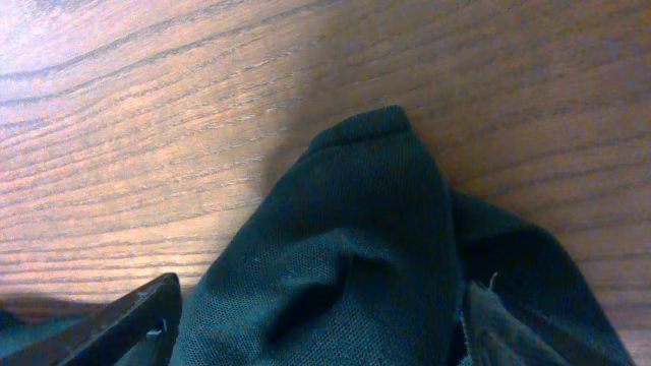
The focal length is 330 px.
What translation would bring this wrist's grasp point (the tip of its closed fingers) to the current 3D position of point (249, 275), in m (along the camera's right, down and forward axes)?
(-0.023, -0.005, 0.009)

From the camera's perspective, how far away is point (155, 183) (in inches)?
5.75

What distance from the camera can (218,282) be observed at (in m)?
0.107

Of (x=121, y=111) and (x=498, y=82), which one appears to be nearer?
(x=498, y=82)

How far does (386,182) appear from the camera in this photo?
0.310ft

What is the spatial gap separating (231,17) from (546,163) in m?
0.116

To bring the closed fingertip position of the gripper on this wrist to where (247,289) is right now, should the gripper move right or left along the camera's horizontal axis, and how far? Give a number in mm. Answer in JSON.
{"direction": "left", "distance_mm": 23}

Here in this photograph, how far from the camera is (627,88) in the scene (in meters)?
0.085

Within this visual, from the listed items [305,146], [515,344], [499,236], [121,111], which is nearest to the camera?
[515,344]

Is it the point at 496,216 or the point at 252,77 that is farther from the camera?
the point at 252,77

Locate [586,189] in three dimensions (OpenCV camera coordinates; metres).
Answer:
(0.074, 0.002, 0.091)

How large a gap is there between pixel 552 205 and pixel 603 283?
26 millimetres

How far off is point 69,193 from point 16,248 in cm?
6.3

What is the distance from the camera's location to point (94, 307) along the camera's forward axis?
0.571 ft

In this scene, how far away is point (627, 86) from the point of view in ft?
0.278

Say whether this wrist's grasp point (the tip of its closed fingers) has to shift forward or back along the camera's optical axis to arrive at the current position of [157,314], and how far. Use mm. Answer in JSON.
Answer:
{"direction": "back", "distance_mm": 18}

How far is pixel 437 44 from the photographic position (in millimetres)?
99

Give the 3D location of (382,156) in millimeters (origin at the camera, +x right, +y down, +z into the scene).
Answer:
(18, -7, 96)

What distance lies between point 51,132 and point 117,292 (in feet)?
0.287

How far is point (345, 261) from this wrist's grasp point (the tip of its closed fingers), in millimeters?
13

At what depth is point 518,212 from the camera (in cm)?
9.8

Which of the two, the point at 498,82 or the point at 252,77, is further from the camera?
the point at 252,77

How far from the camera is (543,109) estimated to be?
9.2 centimetres

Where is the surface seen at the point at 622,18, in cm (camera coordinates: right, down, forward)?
(7.6, -4.1, 8.3)

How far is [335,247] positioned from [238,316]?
3.9 cm

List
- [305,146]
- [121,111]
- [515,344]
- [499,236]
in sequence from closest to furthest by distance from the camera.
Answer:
[515,344], [499,236], [305,146], [121,111]

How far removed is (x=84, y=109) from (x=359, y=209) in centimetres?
14.3
